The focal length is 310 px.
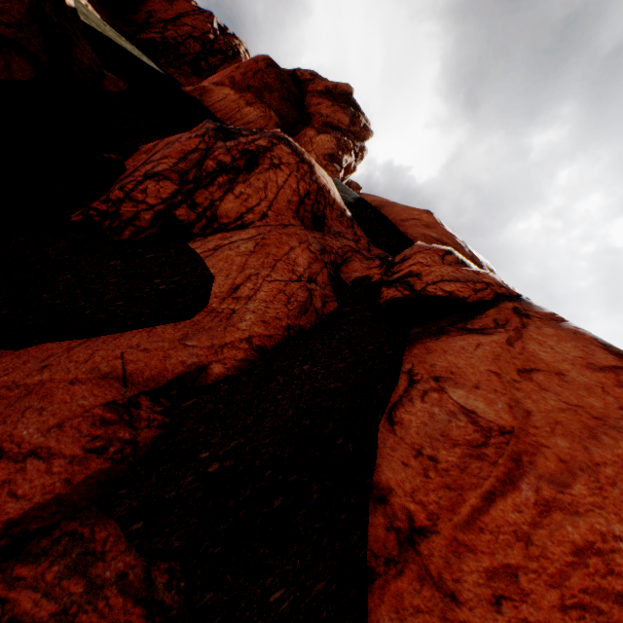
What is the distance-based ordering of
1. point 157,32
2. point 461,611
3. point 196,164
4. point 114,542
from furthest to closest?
1. point 157,32
2. point 196,164
3. point 114,542
4. point 461,611

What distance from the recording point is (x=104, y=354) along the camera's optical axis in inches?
155

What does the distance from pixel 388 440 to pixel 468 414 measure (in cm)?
102

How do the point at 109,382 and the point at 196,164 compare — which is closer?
the point at 109,382

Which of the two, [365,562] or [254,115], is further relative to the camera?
[254,115]

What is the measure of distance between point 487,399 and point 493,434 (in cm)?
50

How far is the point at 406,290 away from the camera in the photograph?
5.63 m

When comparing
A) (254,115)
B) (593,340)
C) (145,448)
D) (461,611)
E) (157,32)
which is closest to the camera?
(461,611)

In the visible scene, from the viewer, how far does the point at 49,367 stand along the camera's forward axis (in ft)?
12.3

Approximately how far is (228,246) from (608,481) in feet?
19.9

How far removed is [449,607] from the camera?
2.84 meters

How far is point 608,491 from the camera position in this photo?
2973 mm

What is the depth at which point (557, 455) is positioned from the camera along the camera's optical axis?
3.16 meters

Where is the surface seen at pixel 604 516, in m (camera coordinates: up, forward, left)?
(-1.90, 2.88, -2.72)

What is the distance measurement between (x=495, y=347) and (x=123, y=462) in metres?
5.01

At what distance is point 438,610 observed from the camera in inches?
112

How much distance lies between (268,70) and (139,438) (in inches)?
941

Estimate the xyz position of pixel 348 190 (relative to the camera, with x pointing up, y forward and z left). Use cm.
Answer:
(434, 1116, -131)

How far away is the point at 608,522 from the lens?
2863 mm

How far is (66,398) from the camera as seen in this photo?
11.5 ft

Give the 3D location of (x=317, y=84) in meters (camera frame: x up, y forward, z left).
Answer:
(15.29, 20.95, -0.43)

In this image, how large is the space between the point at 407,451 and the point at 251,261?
12.9 ft

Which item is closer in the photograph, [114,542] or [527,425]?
[114,542]
